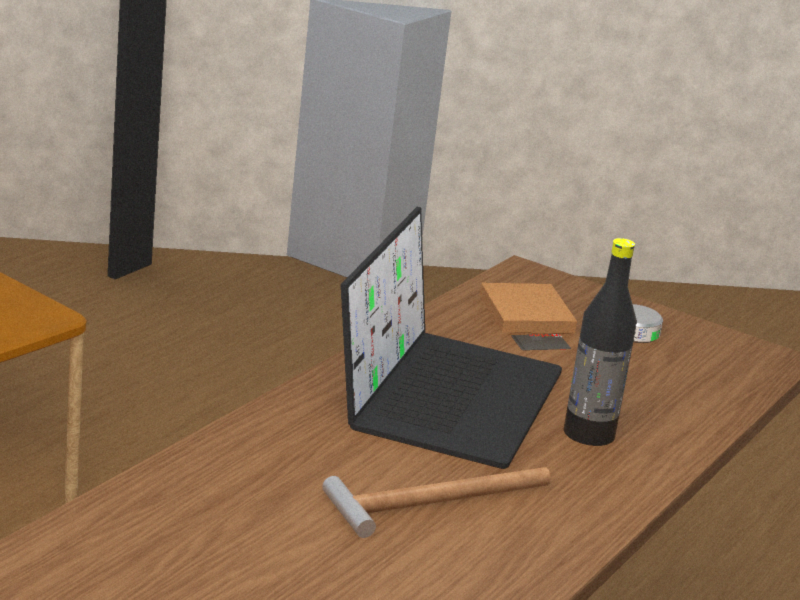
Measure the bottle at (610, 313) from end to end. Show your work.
Real span ≈ 30.7 cm
Endpoints: (588, 444), (624, 239)
Span in the image = √((624 - 588)² + (444 - 239)²) = 208 px
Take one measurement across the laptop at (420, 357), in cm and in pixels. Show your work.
Real span ≈ 34.1 cm
Endpoints: (349, 276), (511, 460)
Span in the image = √((511 - 349)² + (460 - 276)²) = 245 px
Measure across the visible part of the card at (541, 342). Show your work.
Real span ≈ 8.4 cm
Endpoints: (516, 342), (566, 342)
Span in the image = 566 - 516 = 50 px
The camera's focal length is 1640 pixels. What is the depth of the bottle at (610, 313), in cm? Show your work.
Depth = focal length × real span / span in the image = 1640 × 30.7 / 208 = 242.1 cm
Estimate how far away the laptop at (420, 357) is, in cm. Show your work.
Depth = focal length × real span / span in the image = 1640 × 34.1 / 245 = 228.3 cm
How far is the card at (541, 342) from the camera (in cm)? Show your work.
Depth = focal length × real span / span in the image = 1640 × 8.4 / 50 = 275.5 cm
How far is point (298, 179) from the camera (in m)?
4.949
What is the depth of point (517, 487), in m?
2.206
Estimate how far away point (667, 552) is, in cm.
374.3
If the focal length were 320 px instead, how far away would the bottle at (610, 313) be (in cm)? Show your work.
Depth = focal length × real span / span in the image = 320 × 30.7 / 208 = 47.2 cm
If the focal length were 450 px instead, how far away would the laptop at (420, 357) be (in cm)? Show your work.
Depth = focal length × real span / span in the image = 450 × 34.1 / 245 = 62.6 cm
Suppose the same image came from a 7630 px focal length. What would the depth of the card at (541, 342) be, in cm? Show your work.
Depth = focal length × real span / span in the image = 7630 × 8.4 / 50 = 1281.8 cm
